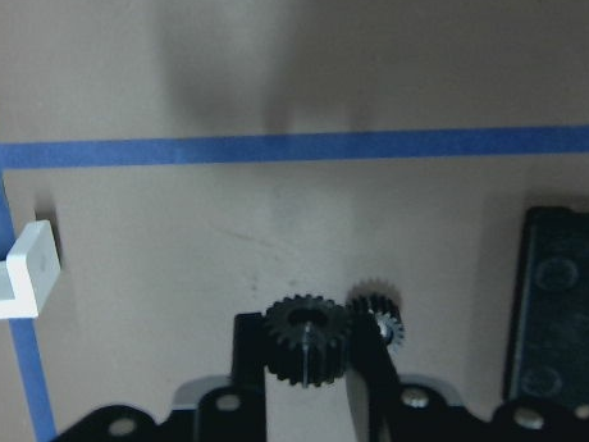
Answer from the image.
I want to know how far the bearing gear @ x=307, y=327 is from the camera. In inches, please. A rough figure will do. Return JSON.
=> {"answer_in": 6}
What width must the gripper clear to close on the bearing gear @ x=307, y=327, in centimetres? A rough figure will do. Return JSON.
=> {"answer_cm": 2}
